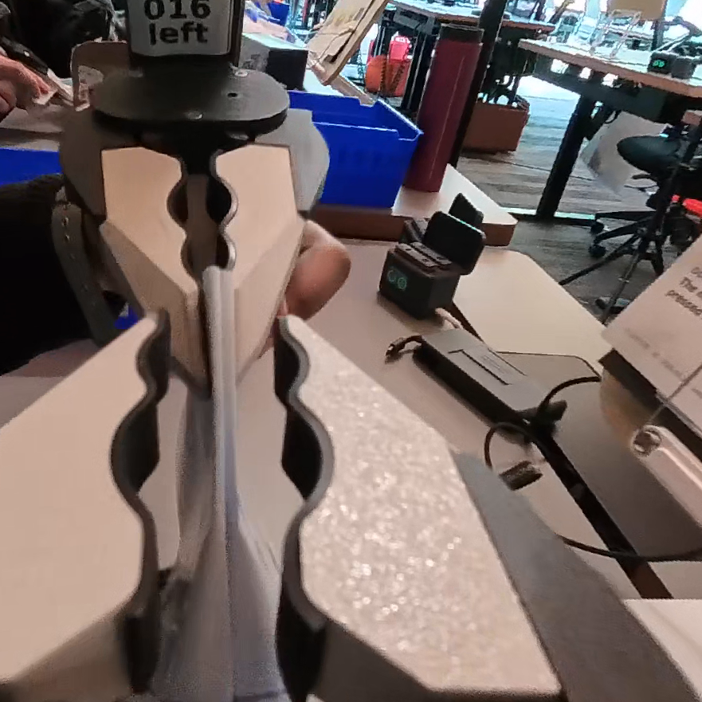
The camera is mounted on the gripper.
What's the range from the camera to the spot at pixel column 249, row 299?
roughly 16.6 centimeters
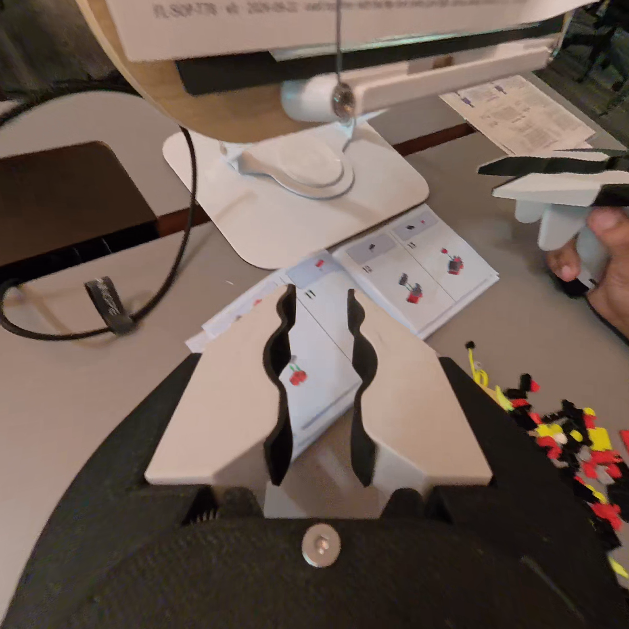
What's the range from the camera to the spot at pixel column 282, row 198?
roughly 29.4 centimeters
